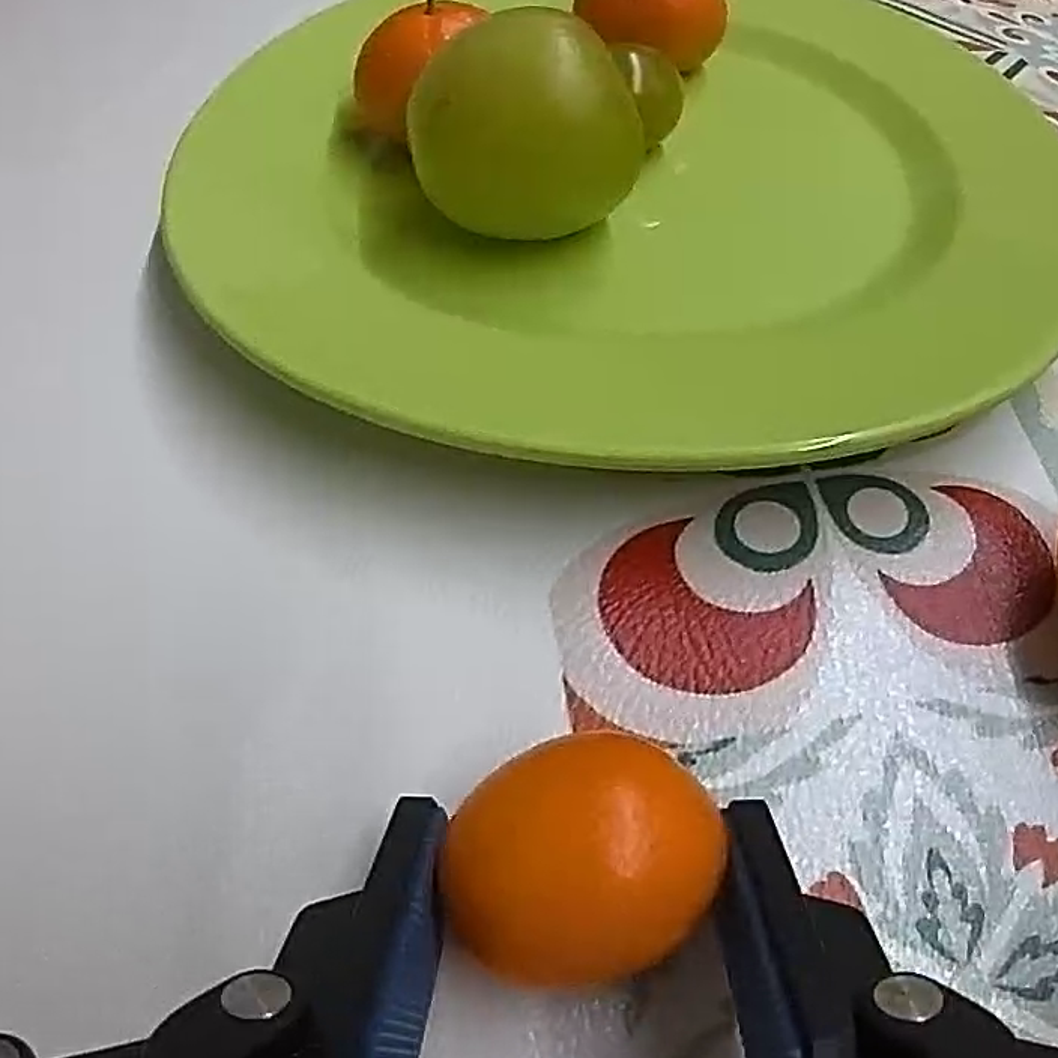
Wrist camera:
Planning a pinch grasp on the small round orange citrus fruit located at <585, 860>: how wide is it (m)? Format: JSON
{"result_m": 0.035}
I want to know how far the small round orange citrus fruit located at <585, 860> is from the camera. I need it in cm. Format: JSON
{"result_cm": 10.0}
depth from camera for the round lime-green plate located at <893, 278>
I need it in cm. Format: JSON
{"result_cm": 17.9}
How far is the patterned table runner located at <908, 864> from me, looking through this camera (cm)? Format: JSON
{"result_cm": 12.6}
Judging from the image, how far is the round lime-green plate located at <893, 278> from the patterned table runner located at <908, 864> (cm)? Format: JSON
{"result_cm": 12.0}
